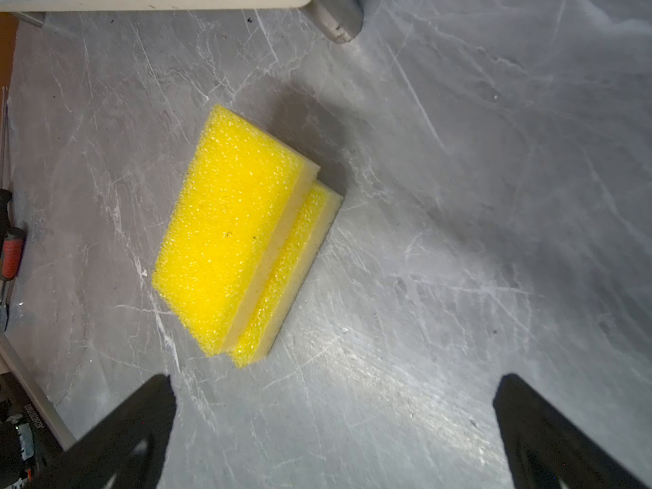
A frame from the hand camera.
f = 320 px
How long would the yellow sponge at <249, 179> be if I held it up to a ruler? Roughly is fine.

11 cm.

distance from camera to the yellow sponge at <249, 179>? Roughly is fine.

16 cm.

